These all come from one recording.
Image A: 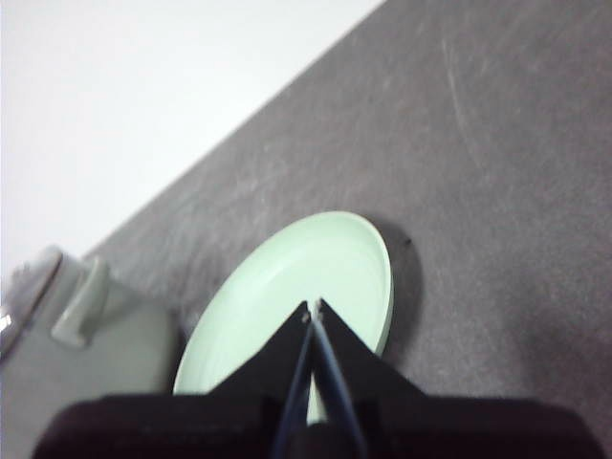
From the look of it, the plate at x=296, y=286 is 35.3 cm from the camera.
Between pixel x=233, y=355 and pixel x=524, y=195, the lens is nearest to pixel x=524, y=195.
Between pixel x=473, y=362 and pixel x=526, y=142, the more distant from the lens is pixel x=526, y=142.
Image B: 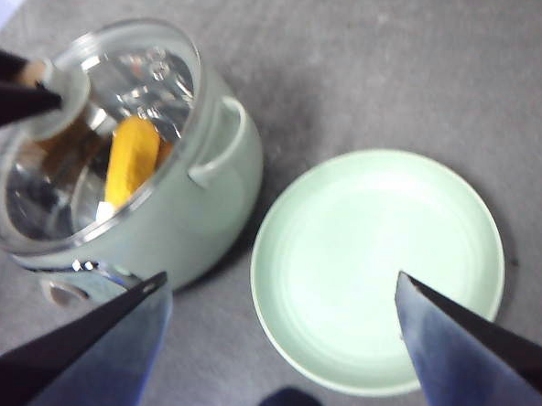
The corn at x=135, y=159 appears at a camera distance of 39.9 cm.
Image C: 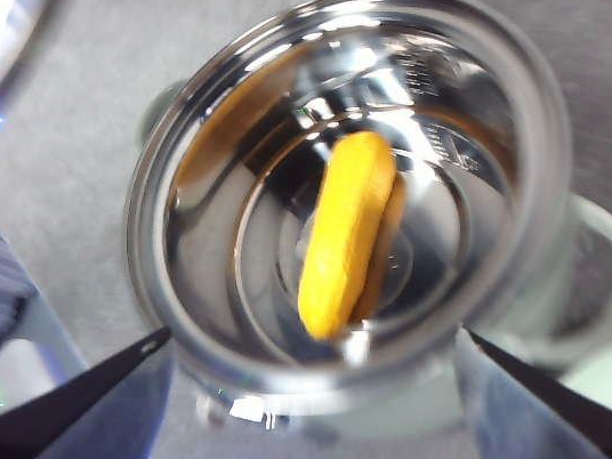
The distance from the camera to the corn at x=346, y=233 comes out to 29.6 cm.
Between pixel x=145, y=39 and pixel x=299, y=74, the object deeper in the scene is pixel x=145, y=39.
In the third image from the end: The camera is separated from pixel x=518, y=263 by 23.5 cm.
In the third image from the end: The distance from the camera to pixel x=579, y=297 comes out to 20.2 cm.
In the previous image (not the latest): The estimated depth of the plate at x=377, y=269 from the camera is 34.6 cm.
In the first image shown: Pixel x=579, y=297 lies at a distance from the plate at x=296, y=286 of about 20.6 cm.
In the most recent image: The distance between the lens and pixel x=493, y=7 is 44.2 cm.
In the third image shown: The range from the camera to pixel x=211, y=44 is 58.7 cm.
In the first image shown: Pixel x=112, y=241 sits 93.3 cm from the camera.
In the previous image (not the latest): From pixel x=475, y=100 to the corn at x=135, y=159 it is 32.9 cm.
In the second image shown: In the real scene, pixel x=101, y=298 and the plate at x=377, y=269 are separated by 23.9 cm, point to point.
